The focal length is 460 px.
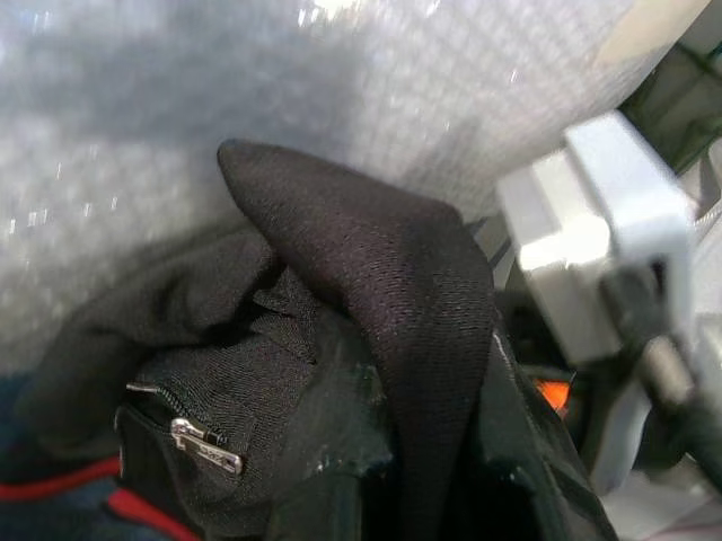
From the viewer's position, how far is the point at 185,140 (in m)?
0.119

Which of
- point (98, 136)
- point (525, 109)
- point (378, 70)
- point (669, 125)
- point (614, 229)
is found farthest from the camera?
point (669, 125)

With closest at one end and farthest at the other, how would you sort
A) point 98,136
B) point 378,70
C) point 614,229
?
point 614,229, point 98,136, point 378,70

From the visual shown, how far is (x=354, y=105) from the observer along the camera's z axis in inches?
5.59

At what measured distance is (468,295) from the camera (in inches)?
2.61

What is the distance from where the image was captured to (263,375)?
0.115m

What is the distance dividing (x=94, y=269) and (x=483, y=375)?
0.399 ft

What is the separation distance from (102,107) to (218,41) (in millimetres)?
30

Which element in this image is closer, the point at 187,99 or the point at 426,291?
the point at 426,291

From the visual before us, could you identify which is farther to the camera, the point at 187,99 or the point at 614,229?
the point at 187,99

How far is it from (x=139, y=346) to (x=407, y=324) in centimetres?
10.5

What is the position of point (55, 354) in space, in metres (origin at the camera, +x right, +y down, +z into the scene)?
(-0.094, 0.026, 0.138)

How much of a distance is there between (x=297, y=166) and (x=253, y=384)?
5.6cm

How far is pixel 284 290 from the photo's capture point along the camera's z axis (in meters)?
0.113

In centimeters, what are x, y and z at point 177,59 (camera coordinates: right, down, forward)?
(-4.3, -4.8, 10.4)

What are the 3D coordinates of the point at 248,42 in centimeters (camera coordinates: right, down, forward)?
(-2.8, -5.4, 10.9)

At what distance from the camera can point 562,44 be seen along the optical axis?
176 millimetres

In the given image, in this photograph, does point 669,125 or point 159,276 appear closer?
point 159,276

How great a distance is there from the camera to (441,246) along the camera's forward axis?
0.233 ft

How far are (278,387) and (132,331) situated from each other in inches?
2.00

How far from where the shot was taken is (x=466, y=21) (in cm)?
14.0

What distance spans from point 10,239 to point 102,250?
21 mm

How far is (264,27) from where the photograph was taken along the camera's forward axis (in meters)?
0.108
